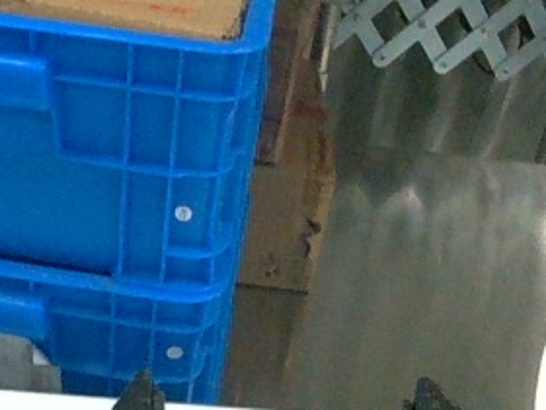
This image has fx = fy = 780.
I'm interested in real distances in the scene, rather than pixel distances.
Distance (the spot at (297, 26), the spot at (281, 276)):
314 millimetres.
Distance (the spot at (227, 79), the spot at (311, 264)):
601 millimetres.
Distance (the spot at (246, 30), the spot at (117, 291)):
172 millimetres.
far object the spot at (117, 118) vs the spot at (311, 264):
The spot at (311, 264).
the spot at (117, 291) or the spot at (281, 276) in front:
The spot at (117, 291).
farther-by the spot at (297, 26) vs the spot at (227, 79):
472 millimetres.
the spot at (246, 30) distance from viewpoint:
434 millimetres.
